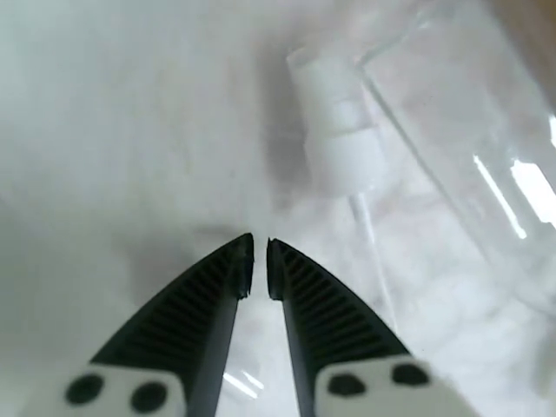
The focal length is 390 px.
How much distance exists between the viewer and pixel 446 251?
13.9 centimetres

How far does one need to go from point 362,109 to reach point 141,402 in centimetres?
10.2

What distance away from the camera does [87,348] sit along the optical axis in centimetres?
13.6

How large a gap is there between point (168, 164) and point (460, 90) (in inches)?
3.93

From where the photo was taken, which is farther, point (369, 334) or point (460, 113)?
point (460, 113)

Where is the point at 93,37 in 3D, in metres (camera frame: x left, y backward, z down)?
(0.059, -0.120, -0.052)

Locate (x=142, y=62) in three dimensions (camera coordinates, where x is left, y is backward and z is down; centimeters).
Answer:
(4.5, -12.2, -4.5)

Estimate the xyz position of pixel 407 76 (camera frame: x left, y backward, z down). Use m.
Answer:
(-0.040, -0.129, -0.043)

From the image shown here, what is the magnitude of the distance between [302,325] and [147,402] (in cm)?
3.9

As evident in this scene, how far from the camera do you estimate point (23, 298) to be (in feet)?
0.434

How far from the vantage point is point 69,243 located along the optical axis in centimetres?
13.0

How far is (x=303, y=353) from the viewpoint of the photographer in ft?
0.286

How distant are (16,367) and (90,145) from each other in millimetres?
83

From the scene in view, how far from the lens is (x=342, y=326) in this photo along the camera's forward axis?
94 mm

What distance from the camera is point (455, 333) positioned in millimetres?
144

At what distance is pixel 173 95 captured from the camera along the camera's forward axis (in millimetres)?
124

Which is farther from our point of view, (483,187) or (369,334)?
(483,187)

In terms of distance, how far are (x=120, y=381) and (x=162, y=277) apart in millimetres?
63

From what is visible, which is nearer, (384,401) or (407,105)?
(384,401)

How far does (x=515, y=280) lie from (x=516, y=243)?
0.014 m

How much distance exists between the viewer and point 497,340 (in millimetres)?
146
